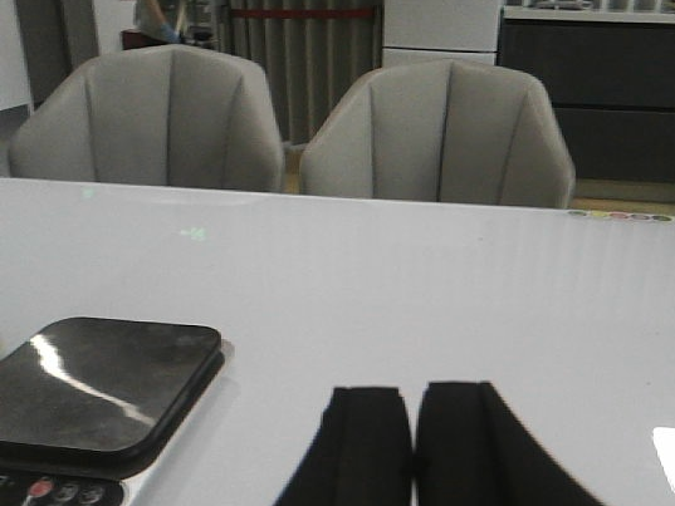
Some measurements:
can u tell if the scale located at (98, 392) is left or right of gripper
left

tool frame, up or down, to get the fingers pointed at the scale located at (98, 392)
down

